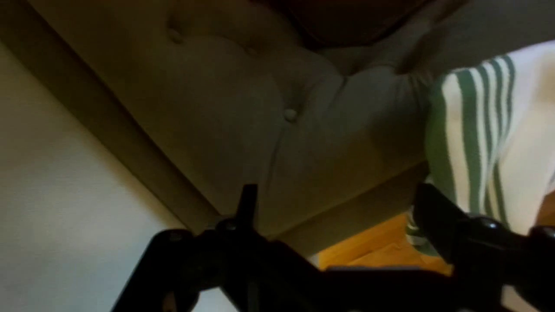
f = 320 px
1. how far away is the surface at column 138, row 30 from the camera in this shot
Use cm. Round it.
Somewhere near 35cm.
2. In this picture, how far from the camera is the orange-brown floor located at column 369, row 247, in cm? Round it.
The camera is 140cm from the orange-brown floor located at column 369, row 247.
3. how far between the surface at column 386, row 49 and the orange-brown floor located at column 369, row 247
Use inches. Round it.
I get 44in.
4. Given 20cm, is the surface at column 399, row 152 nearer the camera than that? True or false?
False
